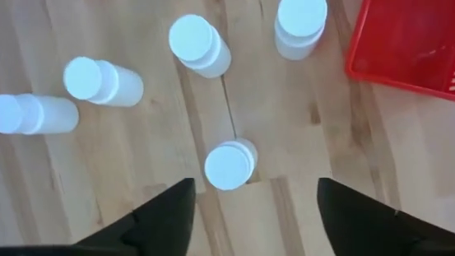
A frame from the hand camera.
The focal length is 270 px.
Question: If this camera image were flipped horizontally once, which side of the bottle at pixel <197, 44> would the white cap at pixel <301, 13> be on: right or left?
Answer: Left

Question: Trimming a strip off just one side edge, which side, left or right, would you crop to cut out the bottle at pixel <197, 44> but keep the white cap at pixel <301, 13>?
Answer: Left

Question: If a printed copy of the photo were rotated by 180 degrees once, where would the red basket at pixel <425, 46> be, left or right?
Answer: Left

